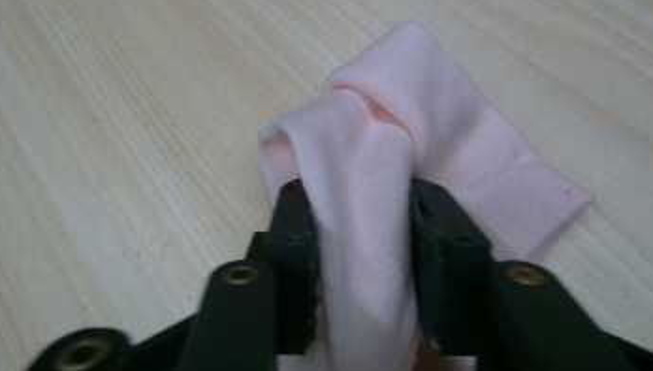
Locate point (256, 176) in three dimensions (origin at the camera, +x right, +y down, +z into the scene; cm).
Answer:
(-2.1, -0.3, 12.6)

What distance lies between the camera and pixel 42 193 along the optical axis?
0.135 meters

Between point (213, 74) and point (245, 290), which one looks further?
point (213, 74)

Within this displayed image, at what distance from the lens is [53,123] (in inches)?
5.66

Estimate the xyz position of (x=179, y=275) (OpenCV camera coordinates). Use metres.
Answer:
(-0.043, 0.027, 0.120)

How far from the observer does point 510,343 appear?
2.25 inches

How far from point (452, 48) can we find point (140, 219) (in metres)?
0.113

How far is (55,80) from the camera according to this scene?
15.0 cm

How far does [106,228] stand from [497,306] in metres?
0.116

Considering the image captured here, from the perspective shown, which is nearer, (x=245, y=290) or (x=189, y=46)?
(x=245, y=290)

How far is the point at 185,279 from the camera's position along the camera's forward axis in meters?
0.119

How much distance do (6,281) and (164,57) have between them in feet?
0.292

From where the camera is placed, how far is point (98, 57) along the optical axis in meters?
0.150

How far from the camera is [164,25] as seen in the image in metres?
0.150

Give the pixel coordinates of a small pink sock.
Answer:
(439, 117)

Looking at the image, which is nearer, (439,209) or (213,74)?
(439,209)

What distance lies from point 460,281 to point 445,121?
0.131 ft

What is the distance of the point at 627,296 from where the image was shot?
0.103 metres
